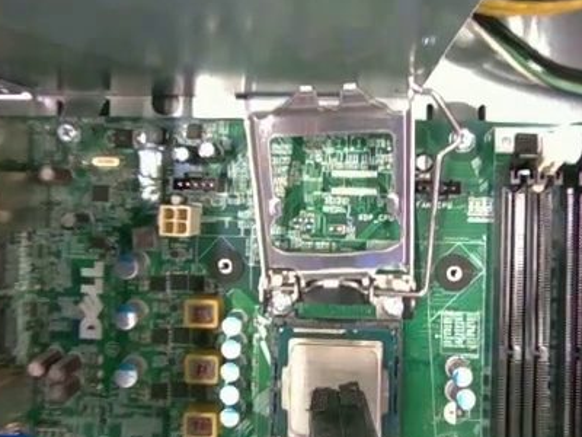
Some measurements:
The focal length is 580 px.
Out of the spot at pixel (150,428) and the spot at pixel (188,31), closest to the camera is the spot at pixel (188,31).
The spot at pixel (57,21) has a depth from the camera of 11 centimetres.
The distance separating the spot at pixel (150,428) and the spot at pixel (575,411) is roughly 14 centimetres.
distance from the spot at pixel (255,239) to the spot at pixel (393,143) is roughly 6 centimetres
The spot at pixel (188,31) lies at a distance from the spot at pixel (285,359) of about 11 centimetres.
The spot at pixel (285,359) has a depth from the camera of 19 centimetres.
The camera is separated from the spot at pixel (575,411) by 18 centimetres.
